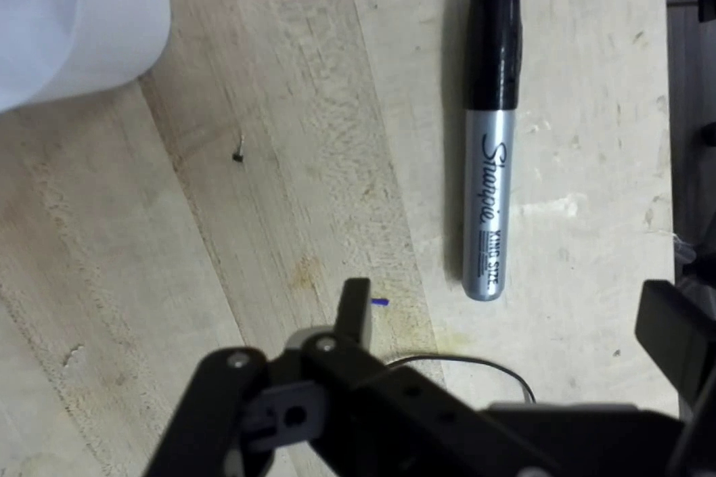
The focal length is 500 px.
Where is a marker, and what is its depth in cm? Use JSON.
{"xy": [493, 51], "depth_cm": 20.0}
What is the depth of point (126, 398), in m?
0.248
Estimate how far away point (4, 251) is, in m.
0.216
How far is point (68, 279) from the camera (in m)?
0.224
